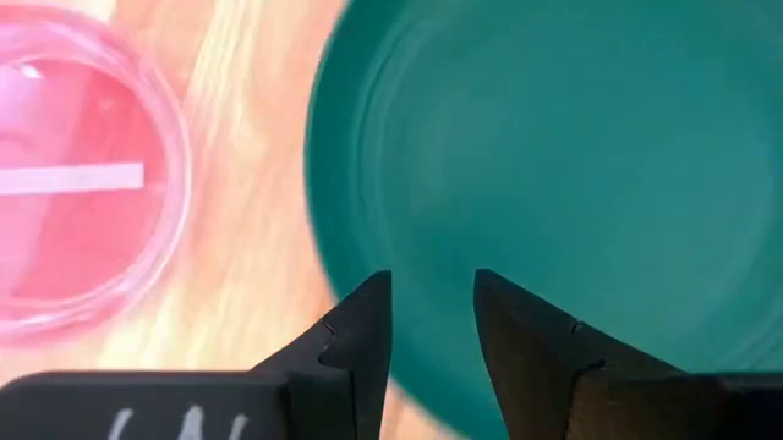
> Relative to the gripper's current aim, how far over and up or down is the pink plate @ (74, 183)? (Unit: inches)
left: 6.5 inches, then up: 0.4 inches
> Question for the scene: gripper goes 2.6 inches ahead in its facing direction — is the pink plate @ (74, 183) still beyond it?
yes
